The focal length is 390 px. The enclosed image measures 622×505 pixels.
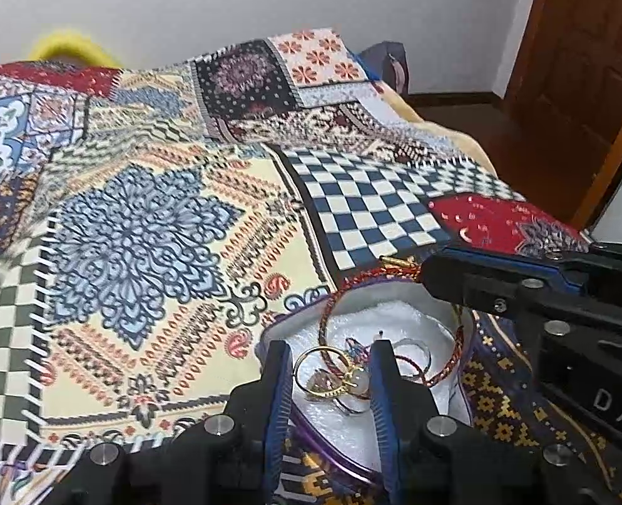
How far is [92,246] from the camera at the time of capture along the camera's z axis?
8.23 inches

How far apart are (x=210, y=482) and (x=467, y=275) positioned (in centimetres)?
10.3

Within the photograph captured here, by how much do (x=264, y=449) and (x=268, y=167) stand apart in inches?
9.05

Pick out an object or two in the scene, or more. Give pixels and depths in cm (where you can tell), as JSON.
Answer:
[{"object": "white-lined jewelry box", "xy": [397, 313], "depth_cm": 18.5}, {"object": "bracelet", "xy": [331, 313]}, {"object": "gold ring", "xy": [325, 362]}, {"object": "patchwork bedspread", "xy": [131, 241], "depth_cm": 21.6}]

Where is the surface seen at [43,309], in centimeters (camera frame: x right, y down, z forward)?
(-15.4, 3.2, 18.0)

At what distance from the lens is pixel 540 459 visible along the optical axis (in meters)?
0.06

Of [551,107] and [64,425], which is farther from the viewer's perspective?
[551,107]

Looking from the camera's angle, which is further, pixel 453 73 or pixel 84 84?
pixel 453 73

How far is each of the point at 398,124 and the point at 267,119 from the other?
0.19 meters

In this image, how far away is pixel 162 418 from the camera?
15.7 cm

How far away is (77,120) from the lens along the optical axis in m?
0.38

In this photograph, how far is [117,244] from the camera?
0.697ft

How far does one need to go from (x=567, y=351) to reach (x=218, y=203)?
215mm

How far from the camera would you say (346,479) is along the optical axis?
0.15m

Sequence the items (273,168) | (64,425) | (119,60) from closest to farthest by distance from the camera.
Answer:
(64,425)
(273,168)
(119,60)

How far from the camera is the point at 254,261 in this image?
0.22 metres

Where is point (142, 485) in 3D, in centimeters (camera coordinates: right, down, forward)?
(-3.6, 4.9, 6.5)

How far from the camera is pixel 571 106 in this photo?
1.43 metres
